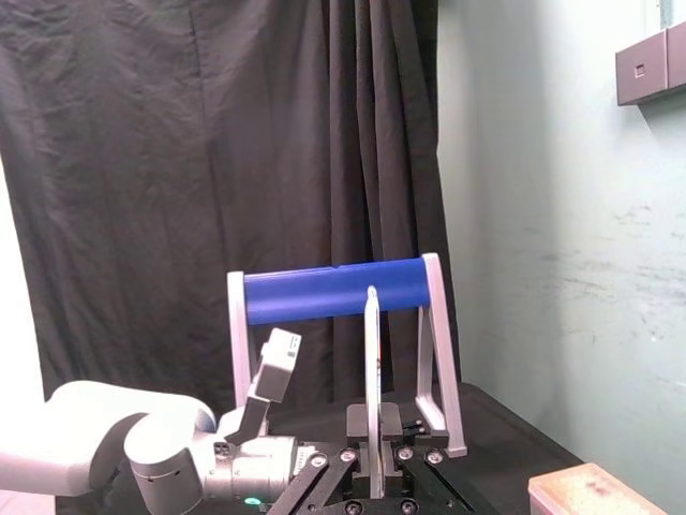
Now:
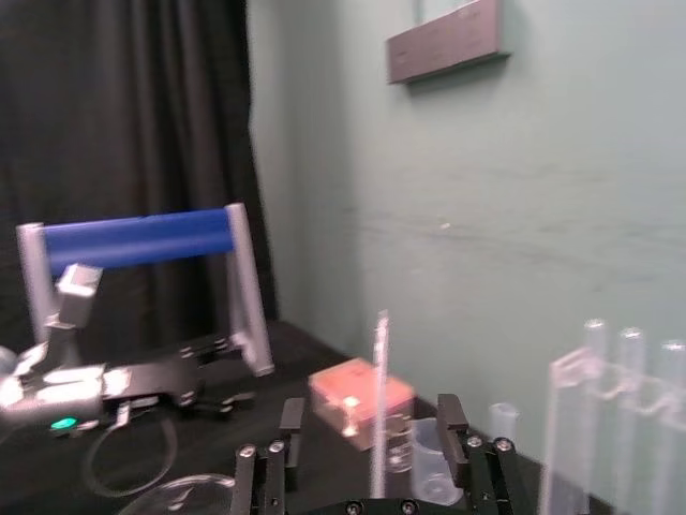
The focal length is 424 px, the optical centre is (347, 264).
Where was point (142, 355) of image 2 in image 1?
[318, 410]
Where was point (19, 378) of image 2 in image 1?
[217, 444]
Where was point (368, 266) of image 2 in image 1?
[573, 326]
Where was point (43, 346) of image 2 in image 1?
[239, 413]
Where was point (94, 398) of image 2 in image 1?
[282, 480]
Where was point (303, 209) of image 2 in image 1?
[488, 255]
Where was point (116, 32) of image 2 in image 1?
[313, 90]
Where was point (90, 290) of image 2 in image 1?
[292, 361]
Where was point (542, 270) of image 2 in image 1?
out of view
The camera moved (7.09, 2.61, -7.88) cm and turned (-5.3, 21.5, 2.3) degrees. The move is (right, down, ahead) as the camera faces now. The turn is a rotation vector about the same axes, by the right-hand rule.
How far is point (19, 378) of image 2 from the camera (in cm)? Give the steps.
Same point in image 1: (217, 444)
Lens distortion: small
With the camera's turn undone = (217, 444) rotated by (5.3, -21.5, -2.3) degrees = (28, 441)
Parallax in y = 441 − 378 = 63 px
Pixels from centre = 441 − 264 = 177 px
Depth = (focal length × move down − pixels from centre × move ahead) ÷ parallax = (424 × 2.61 − 177 × (-7.88)) ÷ 63 = (1106.64 − (-1394.76)) ÷ 63 = 2501.4 ÷ 63 = 39.7 cm
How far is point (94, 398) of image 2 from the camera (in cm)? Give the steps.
Same point in image 1: (282, 480)
Lens distortion: small
With the camera's turn undone = (282, 480) rotated by (5.3, -21.5, -2.3) degrees = (117, 463)
Parallax in y = 463 − 398 = 65 px
Pixels from centre = 463 − 264 = 199 px
Depth = (focal length × move down − pixels from centre × move ahead) ÷ parallax = (424 × 2.61 − 199 × (-7.88)) ÷ 65 = (1106.64 − (-1568.12)) ÷ 65 = 2674.76 ÷ 65 = 41.2 cm
